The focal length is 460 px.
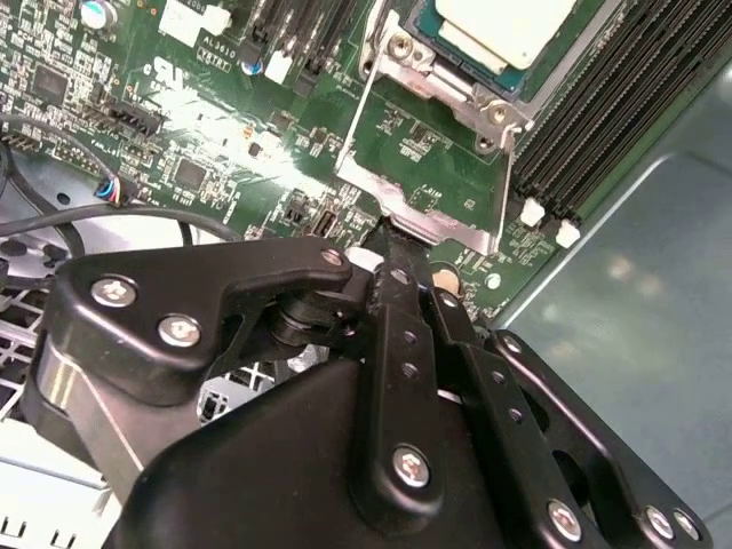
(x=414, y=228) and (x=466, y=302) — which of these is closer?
(x=414, y=228)

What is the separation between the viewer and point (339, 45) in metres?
0.166

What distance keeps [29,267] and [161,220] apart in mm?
69

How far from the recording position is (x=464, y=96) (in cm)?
17.2

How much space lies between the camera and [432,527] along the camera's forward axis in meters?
0.062

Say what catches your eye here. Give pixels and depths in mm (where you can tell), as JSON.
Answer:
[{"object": "grey case wall", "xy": [652, 285], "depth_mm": 165}, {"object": "motherboard", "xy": [170, 127], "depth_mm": 180}, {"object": "cpu cover", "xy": [403, 211]}]

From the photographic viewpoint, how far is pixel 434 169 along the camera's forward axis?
0.193 meters

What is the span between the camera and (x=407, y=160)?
191 mm

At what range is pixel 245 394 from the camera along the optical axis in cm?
15.8

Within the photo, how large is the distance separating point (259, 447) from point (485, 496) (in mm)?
38

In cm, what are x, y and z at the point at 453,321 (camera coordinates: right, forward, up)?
(2.4, 12.2, -1.3)

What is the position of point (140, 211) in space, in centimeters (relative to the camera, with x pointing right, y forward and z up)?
(-9.3, 18.8, 2.6)

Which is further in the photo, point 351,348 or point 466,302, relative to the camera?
point 466,302

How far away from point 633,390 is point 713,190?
0.090 m

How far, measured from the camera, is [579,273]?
0.201 m

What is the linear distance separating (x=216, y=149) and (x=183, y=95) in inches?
0.91

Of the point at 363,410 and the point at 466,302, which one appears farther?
the point at 466,302

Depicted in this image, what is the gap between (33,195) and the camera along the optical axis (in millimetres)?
187
